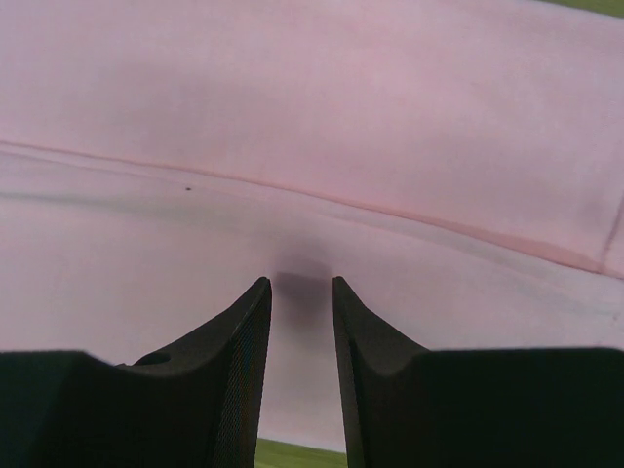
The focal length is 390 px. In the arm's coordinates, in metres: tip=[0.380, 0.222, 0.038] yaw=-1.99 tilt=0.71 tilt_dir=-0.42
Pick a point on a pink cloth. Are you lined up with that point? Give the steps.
Pink cloth: at (332, 131)
Spot straight below the gripper: (301, 276)
Error right in the picture: about 0.013 m
Error up in the picture: about 0.058 m
Picture right, in the arm's axes = (cos(yaw), sin(yaw)) = (cos(-1.99), sin(-1.99)) = (-0.407, -0.913)
Picture up, in the arm's axes = (-sin(yaw), cos(yaw)) = (0.913, -0.407)
Move = error right * picture right + error up * picture up = 0.013 * (-0.407, -0.913) + 0.058 * (0.913, -0.407) = (0.048, -0.035) m
New position = tip + move = (0.380, 0.222) + (0.048, -0.035) = (0.428, 0.187) m
Distance to move = sqrt(0.048^2 + (-0.035)^2) = 0.059 m
Lined up (within 0.02 m)? 0.059 >= 0.02, so no
